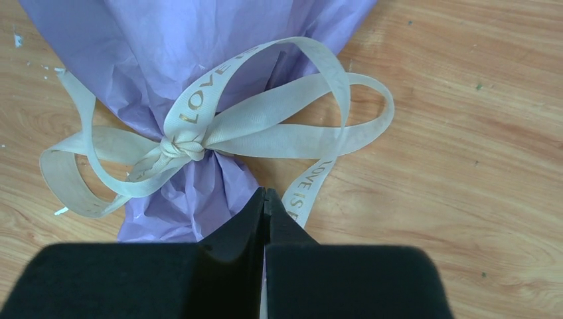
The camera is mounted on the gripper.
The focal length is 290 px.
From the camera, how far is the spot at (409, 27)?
20.2 centimeters
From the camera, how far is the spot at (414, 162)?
20.6 centimeters
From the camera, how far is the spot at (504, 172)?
20.1 centimeters
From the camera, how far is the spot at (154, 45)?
12.9 centimeters
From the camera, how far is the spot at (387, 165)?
20.7 centimeters
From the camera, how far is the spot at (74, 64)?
16.1 centimeters
